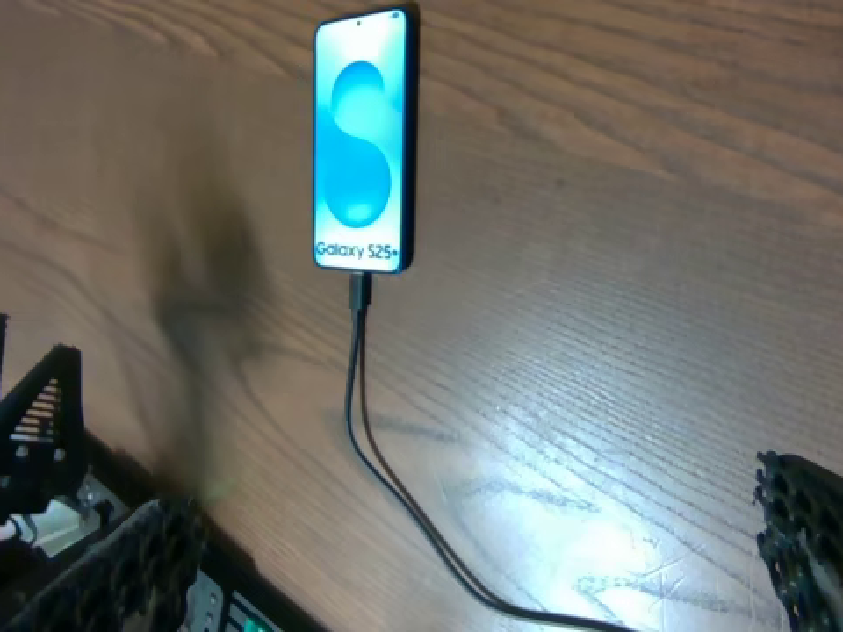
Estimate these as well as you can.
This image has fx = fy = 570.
[INFO] the phone at (366, 44) z distance from camera: 14 inches
[INFO] lateral move to align with the phone at (366, 44): Left by 2 inches
[INFO] vertical aim offset for the phone at (366, 44), gripper frame: Up by 3 inches
